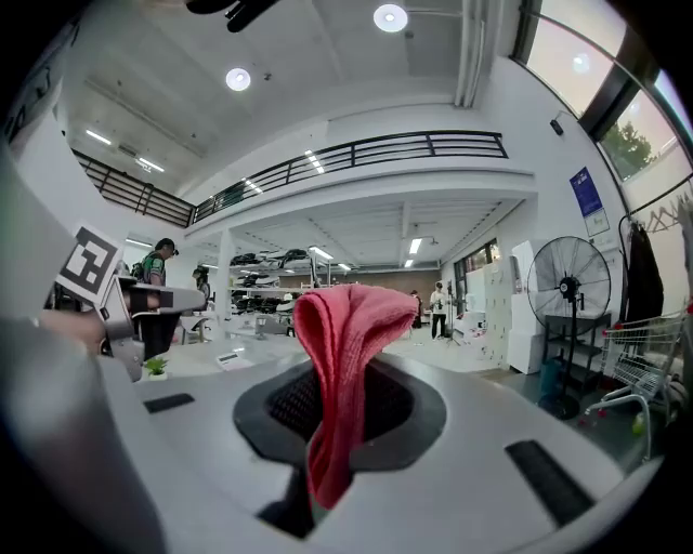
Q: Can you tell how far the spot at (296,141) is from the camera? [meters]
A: 3.41
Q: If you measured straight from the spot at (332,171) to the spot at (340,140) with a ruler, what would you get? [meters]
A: 1.09
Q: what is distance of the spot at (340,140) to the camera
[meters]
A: 2.77
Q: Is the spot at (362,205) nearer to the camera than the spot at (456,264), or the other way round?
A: spot at (362,205)
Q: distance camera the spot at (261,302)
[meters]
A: 2.66
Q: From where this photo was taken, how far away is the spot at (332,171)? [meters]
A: 2.40
